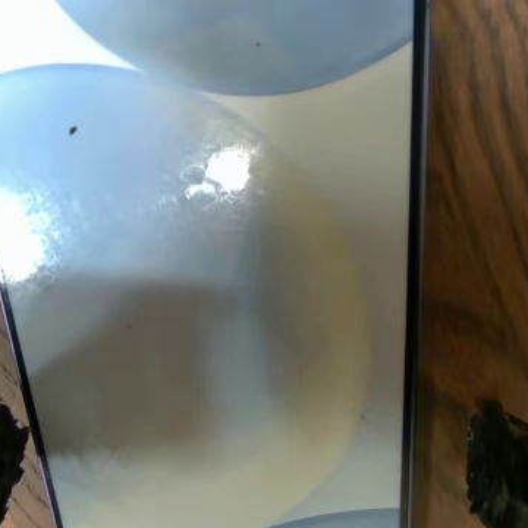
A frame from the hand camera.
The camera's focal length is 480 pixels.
Operator: Tell me how far the end effector's fingertips are from the phone.
1. 2 in
2. 1 in
3. 4 in
4. 8 in
Robot: 1. 2 in
